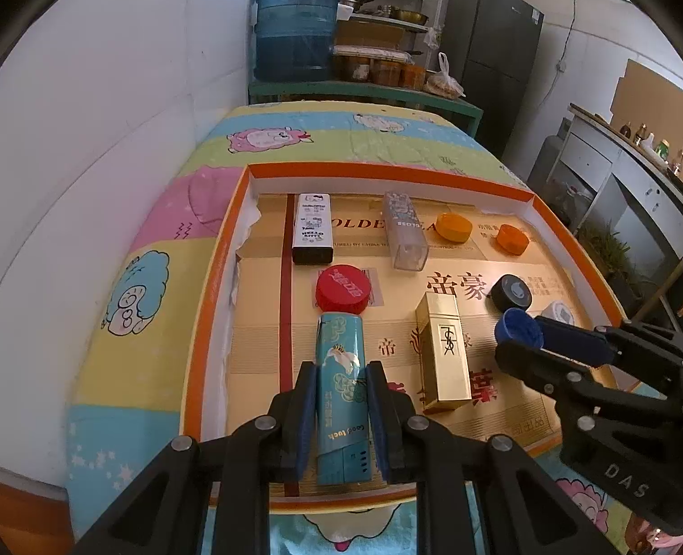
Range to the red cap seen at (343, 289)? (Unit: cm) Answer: The distance between the lens and the red cap seen at (343, 289) is 15 cm.
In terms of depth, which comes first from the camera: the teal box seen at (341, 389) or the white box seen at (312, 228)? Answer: Depth-wise, of the teal box seen at (341, 389) and the white box seen at (312, 228), the nearer is the teal box.
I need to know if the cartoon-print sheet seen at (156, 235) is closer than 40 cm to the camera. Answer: yes
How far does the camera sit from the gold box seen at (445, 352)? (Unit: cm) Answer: The depth of the gold box seen at (445, 352) is 12 cm.
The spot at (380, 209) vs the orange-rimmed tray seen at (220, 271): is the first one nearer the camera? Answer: no
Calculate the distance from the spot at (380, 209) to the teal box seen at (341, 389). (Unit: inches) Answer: The estimated distance from the teal box seen at (341, 389) to the spot at (380, 209) is 6 in.
